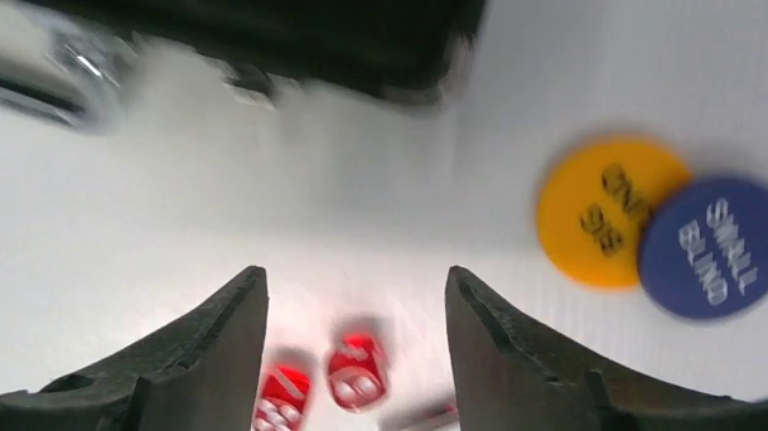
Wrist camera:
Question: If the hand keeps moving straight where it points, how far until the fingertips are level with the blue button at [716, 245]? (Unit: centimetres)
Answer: 1.3 centimetres.

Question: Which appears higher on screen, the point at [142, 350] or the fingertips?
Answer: The fingertips.

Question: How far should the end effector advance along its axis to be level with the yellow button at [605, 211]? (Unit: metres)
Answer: 0.024 metres.

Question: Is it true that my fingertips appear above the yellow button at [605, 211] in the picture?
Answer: No.

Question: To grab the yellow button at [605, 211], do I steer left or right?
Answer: Right.

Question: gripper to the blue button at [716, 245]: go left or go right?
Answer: Right.

